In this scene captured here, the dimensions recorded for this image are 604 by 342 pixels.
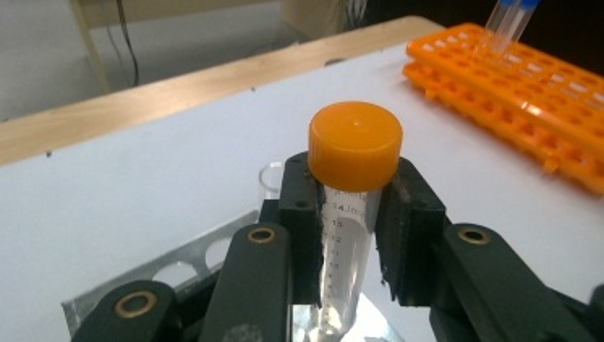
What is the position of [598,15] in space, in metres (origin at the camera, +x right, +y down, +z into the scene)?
(0.749, -0.393, 0.873)

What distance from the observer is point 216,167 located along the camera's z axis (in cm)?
29.9

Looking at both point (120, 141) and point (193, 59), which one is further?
point (193, 59)

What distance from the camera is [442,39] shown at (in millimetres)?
401

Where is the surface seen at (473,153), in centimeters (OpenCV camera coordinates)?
(16.3, -1.7, 33.1)

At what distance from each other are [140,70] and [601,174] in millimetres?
1809

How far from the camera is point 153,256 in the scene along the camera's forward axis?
233 mm

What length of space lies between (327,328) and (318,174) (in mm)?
58

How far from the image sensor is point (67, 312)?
20.4 cm

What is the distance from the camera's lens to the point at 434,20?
129.4 centimetres

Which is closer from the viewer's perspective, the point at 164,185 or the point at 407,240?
the point at 407,240

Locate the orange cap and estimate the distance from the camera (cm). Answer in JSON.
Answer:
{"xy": [355, 146], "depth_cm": 8.6}

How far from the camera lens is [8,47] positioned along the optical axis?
6.006 ft

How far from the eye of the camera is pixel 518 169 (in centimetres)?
31.7

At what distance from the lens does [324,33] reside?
189.4 centimetres

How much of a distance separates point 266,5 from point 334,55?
2156mm

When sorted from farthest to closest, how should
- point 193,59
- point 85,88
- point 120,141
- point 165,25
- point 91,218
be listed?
point 165,25 → point 193,59 → point 85,88 → point 120,141 → point 91,218

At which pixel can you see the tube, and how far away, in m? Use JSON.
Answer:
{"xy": [353, 226], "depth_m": 0.097}

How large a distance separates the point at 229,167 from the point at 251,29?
2.02 m
